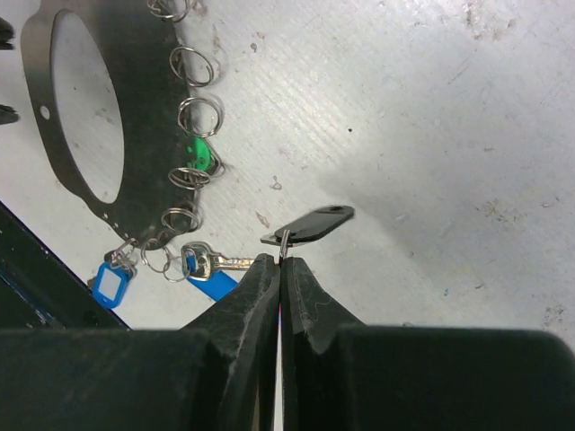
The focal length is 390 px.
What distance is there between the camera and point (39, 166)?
26.5cm

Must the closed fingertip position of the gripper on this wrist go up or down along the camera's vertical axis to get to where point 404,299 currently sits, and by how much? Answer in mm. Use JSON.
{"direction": "down", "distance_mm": 29}

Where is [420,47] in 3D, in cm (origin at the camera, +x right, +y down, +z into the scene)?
(5.8, -7.3, 16.8)

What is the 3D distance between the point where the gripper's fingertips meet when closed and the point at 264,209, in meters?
0.078

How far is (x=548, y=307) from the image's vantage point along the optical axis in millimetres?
195

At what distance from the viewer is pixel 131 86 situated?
21.9cm

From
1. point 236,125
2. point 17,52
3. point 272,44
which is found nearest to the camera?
point 272,44

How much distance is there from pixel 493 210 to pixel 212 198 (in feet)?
0.493

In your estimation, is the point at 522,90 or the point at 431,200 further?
the point at 431,200

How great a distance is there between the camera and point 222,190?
0.227m

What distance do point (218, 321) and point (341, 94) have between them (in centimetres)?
13.8

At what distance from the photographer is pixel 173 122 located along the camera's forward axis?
0.220 meters

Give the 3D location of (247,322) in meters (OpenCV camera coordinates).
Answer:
(-0.008, 0.022, 0.081)

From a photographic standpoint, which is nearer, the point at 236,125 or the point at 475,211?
the point at 475,211

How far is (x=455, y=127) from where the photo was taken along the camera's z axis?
176 millimetres

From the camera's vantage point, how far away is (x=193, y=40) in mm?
198

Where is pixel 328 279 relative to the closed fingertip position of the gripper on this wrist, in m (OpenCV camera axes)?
(0.027, 0.019, 0.079)

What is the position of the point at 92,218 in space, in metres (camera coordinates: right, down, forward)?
(-0.135, 0.002, 0.269)

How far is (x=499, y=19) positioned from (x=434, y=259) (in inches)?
4.47

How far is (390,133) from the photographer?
0.610 ft

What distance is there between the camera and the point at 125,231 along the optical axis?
0.264m

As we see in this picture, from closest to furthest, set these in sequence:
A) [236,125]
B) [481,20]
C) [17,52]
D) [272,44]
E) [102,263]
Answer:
[481,20], [272,44], [236,125], [17,52], [102,263]

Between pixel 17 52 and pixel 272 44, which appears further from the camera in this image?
pixel 17 52

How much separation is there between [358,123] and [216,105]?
7.6cm

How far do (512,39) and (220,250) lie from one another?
0.186 metres

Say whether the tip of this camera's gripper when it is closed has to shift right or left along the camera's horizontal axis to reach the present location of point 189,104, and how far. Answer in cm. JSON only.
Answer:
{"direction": "left", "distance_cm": 5.1}

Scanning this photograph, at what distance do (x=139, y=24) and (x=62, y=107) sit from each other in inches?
3.12
